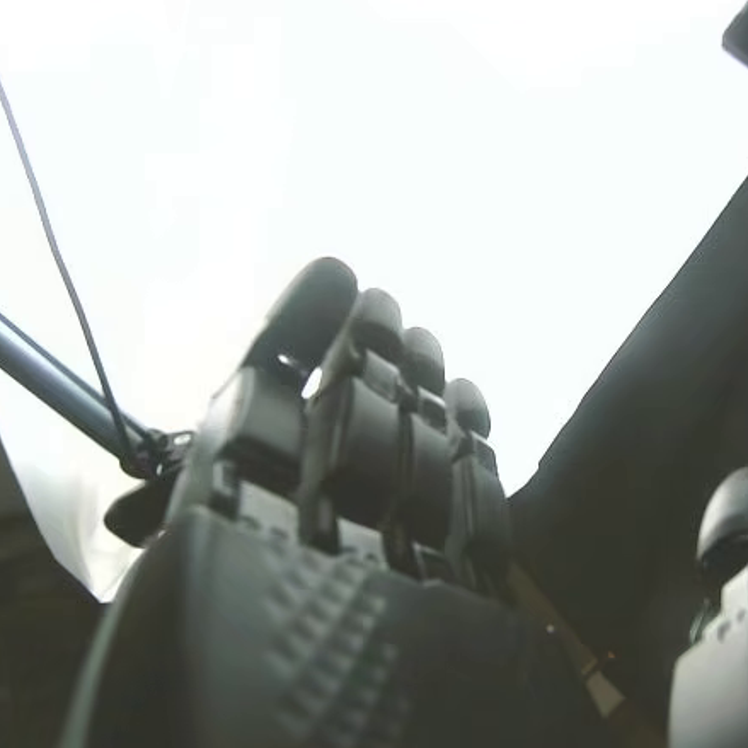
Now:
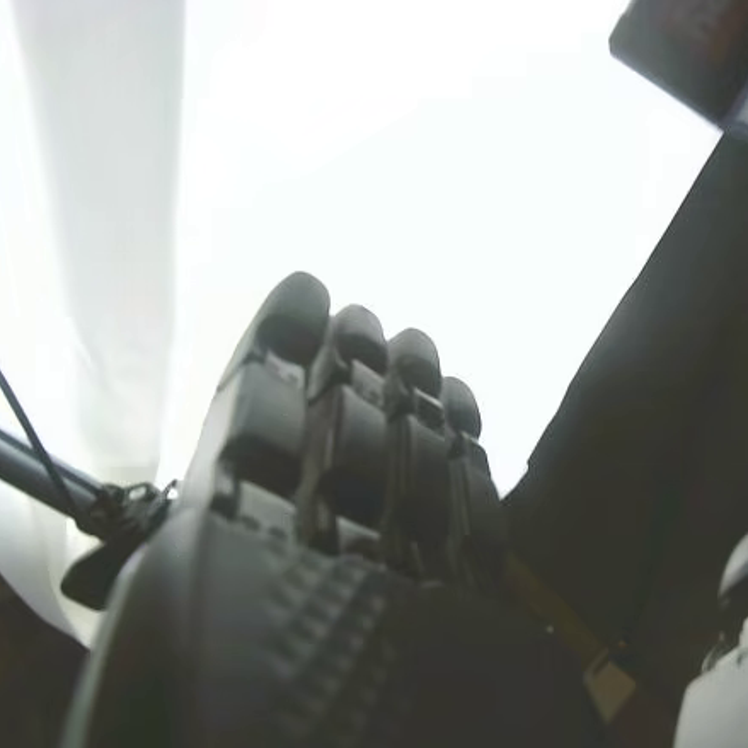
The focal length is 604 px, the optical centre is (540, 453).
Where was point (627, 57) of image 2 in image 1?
[740, 51]
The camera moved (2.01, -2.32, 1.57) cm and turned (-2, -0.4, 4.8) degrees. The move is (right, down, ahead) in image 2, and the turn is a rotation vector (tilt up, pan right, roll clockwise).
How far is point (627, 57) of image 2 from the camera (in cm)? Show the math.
In image 1: (740, 51)
Lens distortion: too large to triangulate
Depth by eye ~ 10.6 cm
